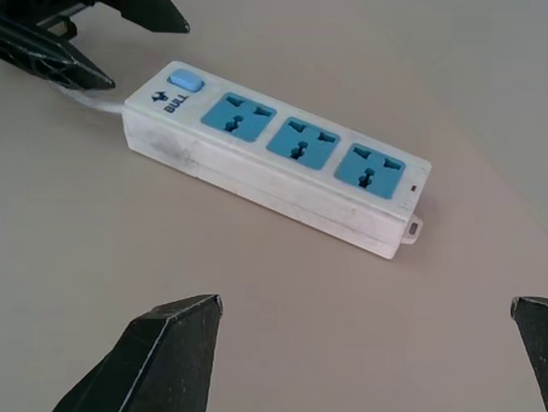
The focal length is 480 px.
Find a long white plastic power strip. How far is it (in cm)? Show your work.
Pixel: (349, 184)
Endpoints: (134, 94), (413, 212)
Apparent size = sqrt((413 - 134)**2 + (212 - 94)**2) = 303 px
Physical size ~ 17.8 cm
Distance = focal length * physical size / apparent size = 480 * 17.8 / 303 = 28.2 cm
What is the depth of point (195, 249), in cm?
27.0
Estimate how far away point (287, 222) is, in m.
0.296
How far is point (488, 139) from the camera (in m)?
0.384
